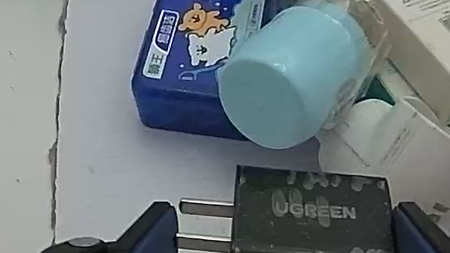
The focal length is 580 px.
(1) If the camera were centred on the blue tissue pack and should pan to centre the light blue toothpick jar, which pan direction would be an error, left or right?
Solution: left
(2) Suppose scene points in front of the lens get negative z values. Which object's z is the minimum of the two, the black UGREEN charger or the blue tissue pack?
Solution: the blue tissue pack
(3) If a fog effect that thickens with distance were added to this image, which of the blue tissue pack or the black UGREEN charger would look more washed out?
Solution: the blue tissue pack
(4) If we keep only the pixel columns to the left of the blue tissue pack's center, is the black UGREEN charger's center kept?
Solution: no
(5) Hit the black UGREEN charger from its right side, as seen in the image: would it move toward the picture's middle?
Solution: yes
(6) With image rows numbered from the top starting at zero, is the row number of the light blue toothpick jar smaller than that of the black UGREEN charger?
Solution: yes
